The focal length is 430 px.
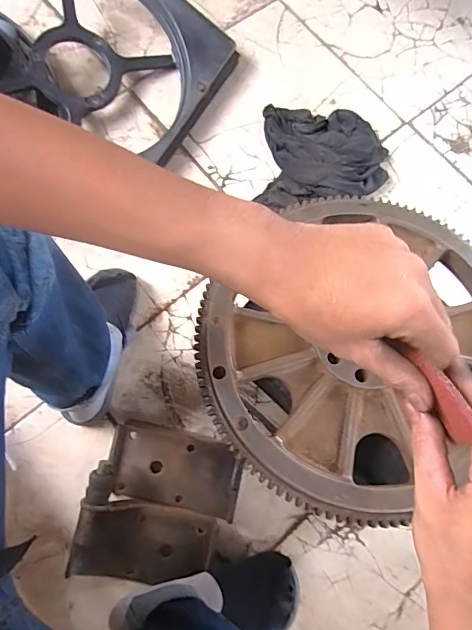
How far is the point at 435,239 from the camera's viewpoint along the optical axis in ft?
1.444

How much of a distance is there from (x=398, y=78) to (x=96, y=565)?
1.062 metres

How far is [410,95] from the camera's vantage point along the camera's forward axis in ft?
2.932

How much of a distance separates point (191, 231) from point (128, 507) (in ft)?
1.758

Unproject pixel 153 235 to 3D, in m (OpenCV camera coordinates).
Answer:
(-0.040, -0.039, 0.208)

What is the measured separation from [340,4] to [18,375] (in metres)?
1.015

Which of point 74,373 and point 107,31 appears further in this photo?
point 107,31

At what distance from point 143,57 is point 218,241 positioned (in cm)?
82.4

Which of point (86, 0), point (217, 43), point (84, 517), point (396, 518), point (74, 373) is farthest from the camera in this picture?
point (86, 0)

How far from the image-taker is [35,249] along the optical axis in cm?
32.9

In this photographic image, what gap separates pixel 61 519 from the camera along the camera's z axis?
2.109 feet

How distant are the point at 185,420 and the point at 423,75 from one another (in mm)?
867

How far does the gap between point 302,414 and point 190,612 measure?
0.286 metres

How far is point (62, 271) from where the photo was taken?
42.7 centimetres

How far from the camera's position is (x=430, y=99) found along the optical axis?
0.896 metres

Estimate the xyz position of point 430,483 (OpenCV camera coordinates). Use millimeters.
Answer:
(110, 96, 242)

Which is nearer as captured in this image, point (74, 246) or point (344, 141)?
point (74, 246)

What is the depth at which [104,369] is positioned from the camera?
1.784 feet

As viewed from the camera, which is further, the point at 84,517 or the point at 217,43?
the point at 217,43

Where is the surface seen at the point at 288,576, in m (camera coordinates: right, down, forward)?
(0.073, 0.366, 0.598)

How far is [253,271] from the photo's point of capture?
0.216m

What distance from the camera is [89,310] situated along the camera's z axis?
475 millimetres

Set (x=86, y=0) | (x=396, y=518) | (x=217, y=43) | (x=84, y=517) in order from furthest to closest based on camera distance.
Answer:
1. (x=86, y=0)
2. (x=217, y=43)
3. (x=84, y=517)
4. (x=396, y=518)
